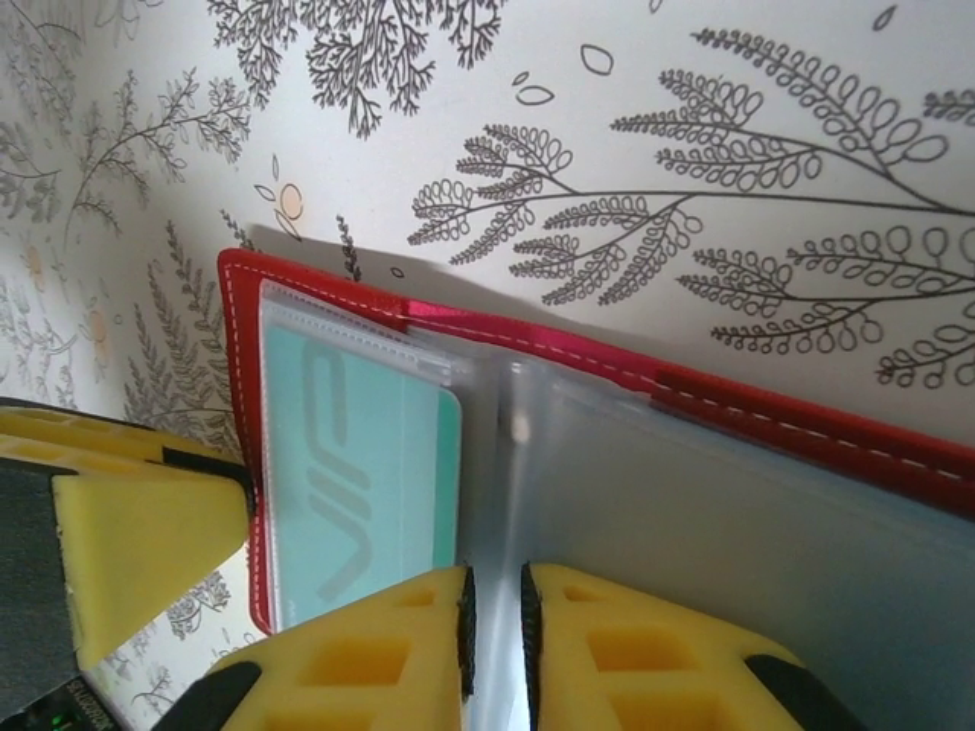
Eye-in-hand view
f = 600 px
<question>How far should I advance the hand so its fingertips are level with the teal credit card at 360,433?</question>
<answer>About 2.5 cm, forward only.</answer>
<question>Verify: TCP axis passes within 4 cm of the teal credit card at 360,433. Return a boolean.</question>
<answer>True</answer>
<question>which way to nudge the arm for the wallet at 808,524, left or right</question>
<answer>Going by the photo, right.</answer>
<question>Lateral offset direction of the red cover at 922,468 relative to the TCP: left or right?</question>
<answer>Pretty sure it's right.</answer>
